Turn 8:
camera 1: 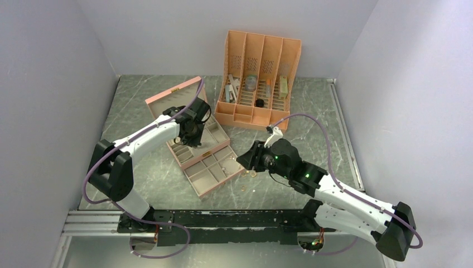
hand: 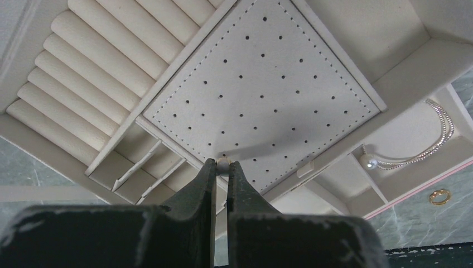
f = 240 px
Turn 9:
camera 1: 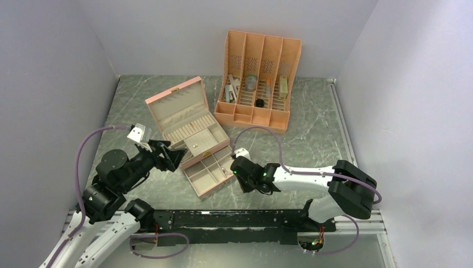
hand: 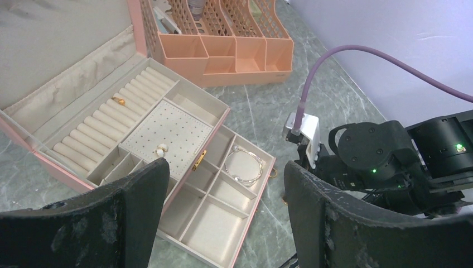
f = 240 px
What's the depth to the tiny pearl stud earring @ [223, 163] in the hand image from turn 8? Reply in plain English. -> The depth is 13.2 centimetres.
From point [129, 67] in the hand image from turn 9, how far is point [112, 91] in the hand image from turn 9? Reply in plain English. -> Roughly 5.3 centimetres.
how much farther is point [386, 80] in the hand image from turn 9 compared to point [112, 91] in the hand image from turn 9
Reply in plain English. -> The gap is 37.4 centimetres.
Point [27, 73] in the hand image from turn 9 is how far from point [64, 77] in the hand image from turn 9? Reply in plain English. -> Estimated: 4.4 centimetres.
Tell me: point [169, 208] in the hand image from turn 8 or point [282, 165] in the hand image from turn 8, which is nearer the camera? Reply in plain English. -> Point [169, 208] in the hand image from turn 8 is closer to the camera.
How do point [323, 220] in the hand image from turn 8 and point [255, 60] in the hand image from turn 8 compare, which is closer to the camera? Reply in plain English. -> Closer: point [323, 220] in the hand image from turn 8
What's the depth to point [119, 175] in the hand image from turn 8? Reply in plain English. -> That's 18.0 centimetres.
